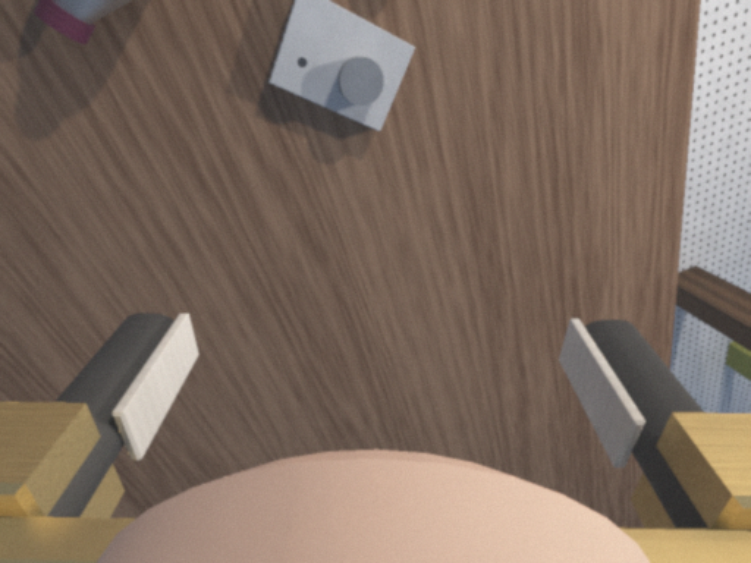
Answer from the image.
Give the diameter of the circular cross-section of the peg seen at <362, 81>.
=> around 3.4 centimetres
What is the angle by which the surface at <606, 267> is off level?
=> around 0 degrees
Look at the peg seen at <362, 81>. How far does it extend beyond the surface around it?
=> around 1.3 centimetres
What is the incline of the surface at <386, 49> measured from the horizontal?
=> around 0 degrees
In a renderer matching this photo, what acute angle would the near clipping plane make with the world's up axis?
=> around 59 degrees
